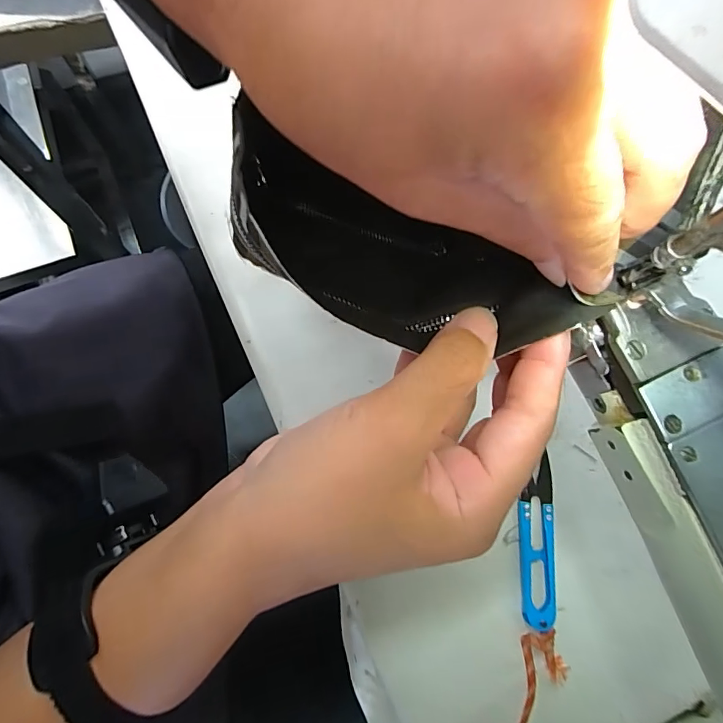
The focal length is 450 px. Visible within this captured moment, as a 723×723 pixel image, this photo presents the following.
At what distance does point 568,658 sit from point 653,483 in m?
0.16

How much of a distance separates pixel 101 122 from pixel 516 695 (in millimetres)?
1271

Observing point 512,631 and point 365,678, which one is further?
point 365,678

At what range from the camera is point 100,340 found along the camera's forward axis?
1.299 feet

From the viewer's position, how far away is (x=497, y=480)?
15.5cm

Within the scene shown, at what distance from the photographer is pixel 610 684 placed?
0.831ft

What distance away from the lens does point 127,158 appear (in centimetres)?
109.1

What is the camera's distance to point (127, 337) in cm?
40.3

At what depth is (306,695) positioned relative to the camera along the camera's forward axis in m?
0.43

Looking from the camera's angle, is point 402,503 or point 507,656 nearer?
point 402,503

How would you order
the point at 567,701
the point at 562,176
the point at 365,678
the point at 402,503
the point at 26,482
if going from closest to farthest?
the point at 562,176, the point at 402,503, the point at 567,701, the point at 365,678, the point at 26,482

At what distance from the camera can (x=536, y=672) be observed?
0.25m

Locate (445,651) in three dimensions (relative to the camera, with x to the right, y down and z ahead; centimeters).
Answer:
(4.9, 16.7, 25.7)

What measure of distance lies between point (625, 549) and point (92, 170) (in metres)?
1.29

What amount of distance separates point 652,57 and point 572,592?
277mm

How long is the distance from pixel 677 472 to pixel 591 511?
143mm

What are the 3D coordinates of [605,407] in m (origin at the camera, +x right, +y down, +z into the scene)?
(0.097, 0.018, 0.178)

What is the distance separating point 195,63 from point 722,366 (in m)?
0.23

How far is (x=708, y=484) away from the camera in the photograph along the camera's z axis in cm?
15.2

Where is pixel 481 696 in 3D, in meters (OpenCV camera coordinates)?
(0.066, 0.186, 0.247)

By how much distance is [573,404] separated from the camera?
0.971ft

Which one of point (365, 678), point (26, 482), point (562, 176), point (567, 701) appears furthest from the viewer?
point (26, 482)
